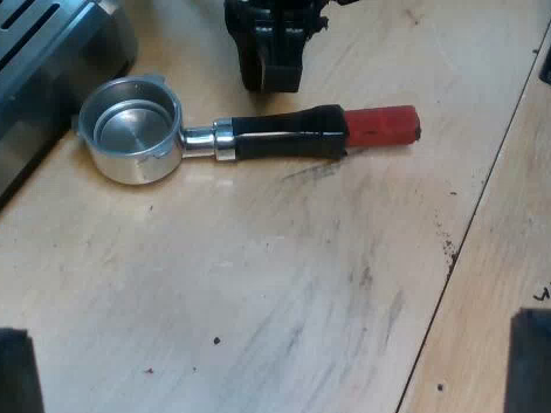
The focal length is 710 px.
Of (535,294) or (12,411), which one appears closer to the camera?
(12,411)

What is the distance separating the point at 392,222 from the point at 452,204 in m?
0.04

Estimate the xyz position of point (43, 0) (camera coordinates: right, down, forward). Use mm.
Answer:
(-141, -125, 431)

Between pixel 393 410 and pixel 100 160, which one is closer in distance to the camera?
pixel 393 410

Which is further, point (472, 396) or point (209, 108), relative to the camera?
point (209, 108)

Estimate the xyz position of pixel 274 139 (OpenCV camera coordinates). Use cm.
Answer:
(-0.1, -4.1, 43.1)

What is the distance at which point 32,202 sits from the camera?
1.370 feet

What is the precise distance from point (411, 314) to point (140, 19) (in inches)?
11.23

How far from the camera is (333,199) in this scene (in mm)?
439

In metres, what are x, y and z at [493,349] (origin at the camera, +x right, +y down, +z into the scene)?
(0.118, 0.078, 0.391)

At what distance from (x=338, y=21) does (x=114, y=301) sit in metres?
0.27

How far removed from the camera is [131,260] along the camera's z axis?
0.40 m

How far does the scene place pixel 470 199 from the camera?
44.8 cm

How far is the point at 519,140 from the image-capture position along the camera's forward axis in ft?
1.57

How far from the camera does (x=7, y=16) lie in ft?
1.38

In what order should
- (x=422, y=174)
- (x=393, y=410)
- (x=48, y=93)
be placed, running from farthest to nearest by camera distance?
(x=422, y=174), (x=48, y=93), (x=393, y=410)

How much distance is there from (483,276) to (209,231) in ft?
0.53

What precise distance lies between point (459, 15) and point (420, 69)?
69mm

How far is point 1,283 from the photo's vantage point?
1.268ft

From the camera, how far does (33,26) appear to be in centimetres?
41.8

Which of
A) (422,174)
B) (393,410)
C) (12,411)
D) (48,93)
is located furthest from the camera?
(422,174)

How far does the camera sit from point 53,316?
37.9 cm

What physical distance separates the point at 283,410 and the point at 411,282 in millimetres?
107
